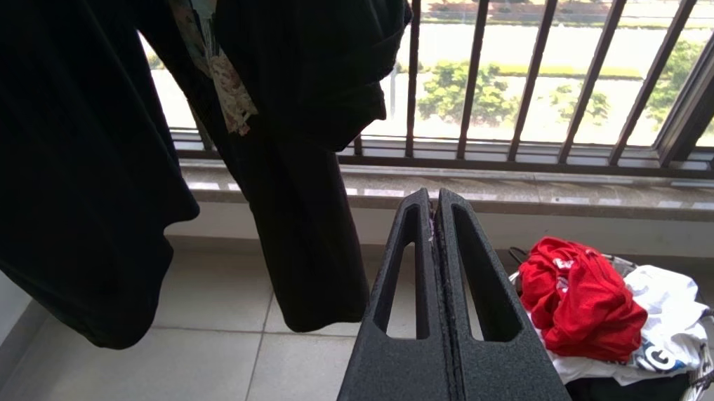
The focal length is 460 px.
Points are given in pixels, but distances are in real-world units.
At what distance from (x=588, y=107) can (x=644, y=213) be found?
314 mm

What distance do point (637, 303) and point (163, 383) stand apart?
39.32 inches

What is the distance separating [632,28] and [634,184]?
1.343ft

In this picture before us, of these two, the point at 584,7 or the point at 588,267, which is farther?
the point at 584,7

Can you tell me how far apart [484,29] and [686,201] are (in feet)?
2.28

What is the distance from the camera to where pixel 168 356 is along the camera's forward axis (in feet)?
3.60

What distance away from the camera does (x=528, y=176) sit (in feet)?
4.01

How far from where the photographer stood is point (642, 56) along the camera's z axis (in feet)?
3.50

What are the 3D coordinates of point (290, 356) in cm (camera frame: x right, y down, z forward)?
(-16.2, 38.4, 111.2)

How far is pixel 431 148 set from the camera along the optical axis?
124.9cm

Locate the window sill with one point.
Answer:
(573, 195)

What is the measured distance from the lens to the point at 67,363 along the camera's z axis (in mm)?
1113

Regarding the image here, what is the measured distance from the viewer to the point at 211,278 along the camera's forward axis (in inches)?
50.24

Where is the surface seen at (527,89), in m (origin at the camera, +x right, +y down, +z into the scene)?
(0.431, -0.280, 1.129)

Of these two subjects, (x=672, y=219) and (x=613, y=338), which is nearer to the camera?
(x=613, y=338)

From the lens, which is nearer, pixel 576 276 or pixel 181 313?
pixel 576 276

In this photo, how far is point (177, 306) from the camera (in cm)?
119.4

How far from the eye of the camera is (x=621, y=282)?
67.8 centimetres
